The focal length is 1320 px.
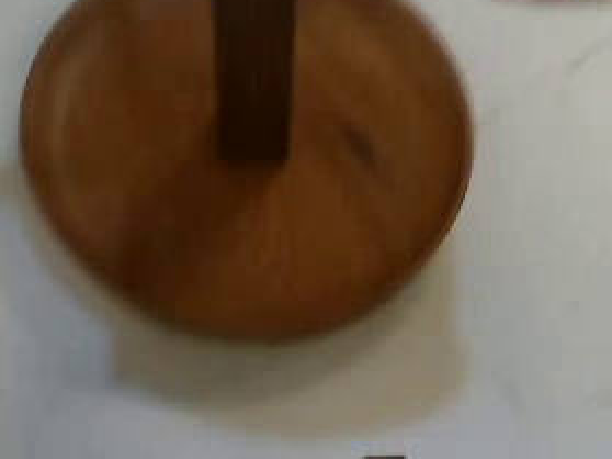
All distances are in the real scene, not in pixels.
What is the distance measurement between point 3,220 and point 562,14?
8.22 inches

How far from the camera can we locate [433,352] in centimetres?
42.0

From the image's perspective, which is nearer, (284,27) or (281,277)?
(284,27)

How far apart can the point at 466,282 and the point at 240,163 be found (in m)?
0.083

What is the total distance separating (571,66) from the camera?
470 mm

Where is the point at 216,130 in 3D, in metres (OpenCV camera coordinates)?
(-0.029, -0.033, 0.445)

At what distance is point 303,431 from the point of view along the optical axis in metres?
0.409

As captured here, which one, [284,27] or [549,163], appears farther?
[549,163]

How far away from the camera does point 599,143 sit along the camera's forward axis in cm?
45.5

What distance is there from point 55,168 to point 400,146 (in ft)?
0.360

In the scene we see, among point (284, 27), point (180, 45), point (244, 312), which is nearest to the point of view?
point (284, 27)

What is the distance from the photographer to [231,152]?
0.433 metres

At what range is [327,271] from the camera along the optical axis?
42.0 cm

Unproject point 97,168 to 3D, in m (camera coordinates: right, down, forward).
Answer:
(-0.066, -0.020, 0.437)

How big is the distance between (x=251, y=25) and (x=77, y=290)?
0.377ft

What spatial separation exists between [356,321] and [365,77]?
0.287ft

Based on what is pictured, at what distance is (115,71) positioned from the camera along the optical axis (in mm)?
454

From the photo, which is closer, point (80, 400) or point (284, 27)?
point (284, 27)

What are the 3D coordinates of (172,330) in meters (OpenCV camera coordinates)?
(-0.042, 0.032, 0.425)

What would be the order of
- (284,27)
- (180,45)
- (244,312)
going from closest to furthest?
1. (284,27)
2. (244,312)
3. (180,45)

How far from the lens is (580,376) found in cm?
41.6

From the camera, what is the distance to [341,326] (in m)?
0.414

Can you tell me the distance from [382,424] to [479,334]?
0.143 ft
